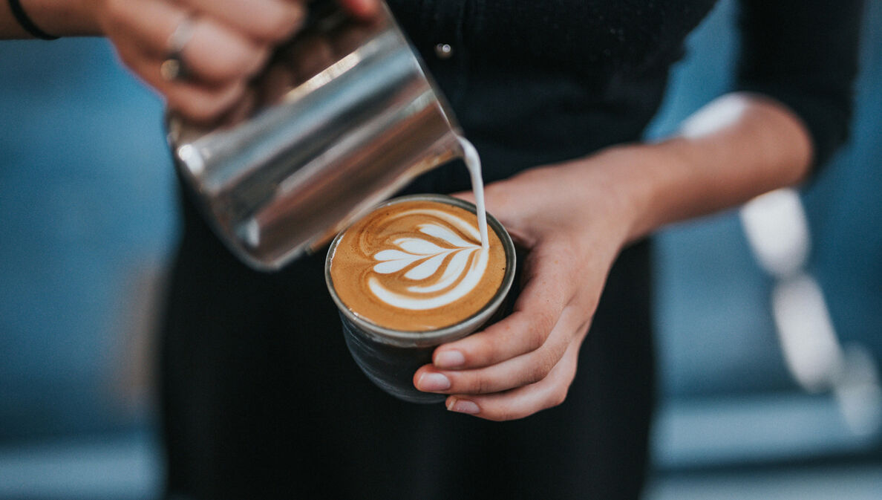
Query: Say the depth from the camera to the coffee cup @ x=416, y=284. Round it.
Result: 42 cm.
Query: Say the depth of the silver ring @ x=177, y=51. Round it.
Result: 30 cm.
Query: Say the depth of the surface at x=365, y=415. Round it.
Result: 49 cm.
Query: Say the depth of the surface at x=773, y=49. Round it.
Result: 56 cm.
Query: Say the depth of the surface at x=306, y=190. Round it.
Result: 35 cm.
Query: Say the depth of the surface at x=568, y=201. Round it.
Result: 46 cm.
